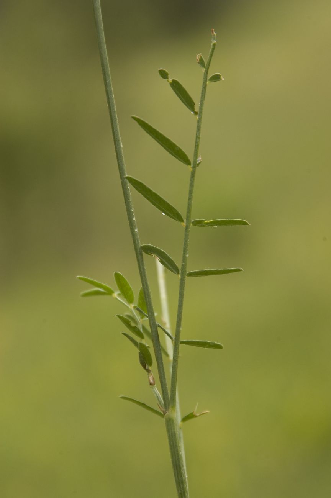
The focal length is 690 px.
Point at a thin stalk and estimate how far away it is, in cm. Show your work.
Location: (188, 227)
Opposite edges: (170, 403), (212, 36)
Size in pixels = sqrt((212 - 170)**2 + (403 - 36)**2) = 369 px
Real size ~ 6.7 cm
Depth = focal length * real size / size in pixels = 690 * 6.7 / 369 = 12.5 cm
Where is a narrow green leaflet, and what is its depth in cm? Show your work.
Location: (164, 141)
Opposite edges: (131, 116), (190, 164)
Size in pixels = sqrt((190 - 131)**2 + (164 - 116)**2) = 76 px
Real size ~ 1.5 cm
Depth = focal length * real size / size in pixels = 690 * 1.5 / 76 = 13.6 cm
